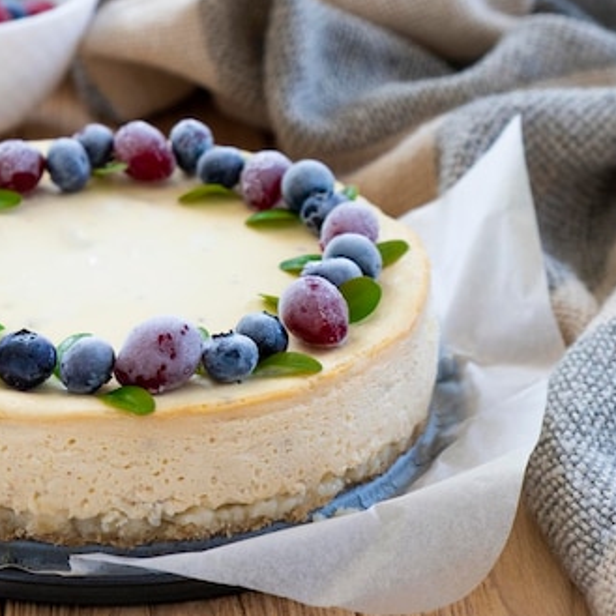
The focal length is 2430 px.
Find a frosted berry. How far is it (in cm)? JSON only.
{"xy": [160, 354], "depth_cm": 67.7}
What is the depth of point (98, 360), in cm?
67.8
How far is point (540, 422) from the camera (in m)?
0.730
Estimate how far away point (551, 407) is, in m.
0.746
